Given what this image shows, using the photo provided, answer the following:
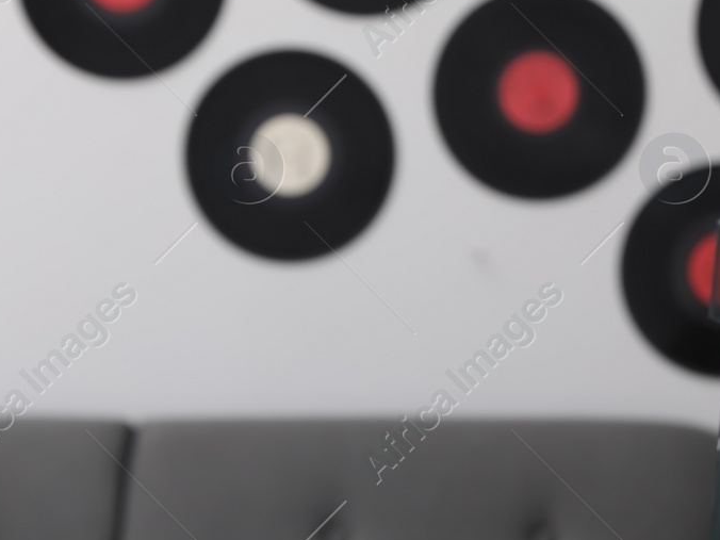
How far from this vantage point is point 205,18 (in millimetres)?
2747

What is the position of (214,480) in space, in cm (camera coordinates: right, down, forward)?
(-24, 35, 237)

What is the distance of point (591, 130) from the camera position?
2.63 metres

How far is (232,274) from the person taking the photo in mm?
2675

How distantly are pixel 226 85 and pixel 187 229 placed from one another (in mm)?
277

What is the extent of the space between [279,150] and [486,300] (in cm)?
47

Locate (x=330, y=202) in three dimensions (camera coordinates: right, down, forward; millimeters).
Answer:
(-52, -122, 2665)

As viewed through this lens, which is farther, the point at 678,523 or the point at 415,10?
the point at 415,10

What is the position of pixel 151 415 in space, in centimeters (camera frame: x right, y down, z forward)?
(-38, 27, 265)

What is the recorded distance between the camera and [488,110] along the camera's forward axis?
266 centimetres

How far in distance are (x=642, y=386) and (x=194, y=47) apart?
1.04 m

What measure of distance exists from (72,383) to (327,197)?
579mm

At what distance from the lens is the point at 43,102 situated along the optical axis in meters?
2.76

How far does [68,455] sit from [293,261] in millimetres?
541

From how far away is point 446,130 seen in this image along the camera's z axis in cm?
267

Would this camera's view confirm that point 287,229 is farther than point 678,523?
Yes

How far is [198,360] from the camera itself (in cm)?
267

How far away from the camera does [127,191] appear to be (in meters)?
2.71

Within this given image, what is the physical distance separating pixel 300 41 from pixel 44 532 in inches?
39.8

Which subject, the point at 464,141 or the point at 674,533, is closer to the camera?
the point at 674,533

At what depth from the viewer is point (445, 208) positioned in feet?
8.69
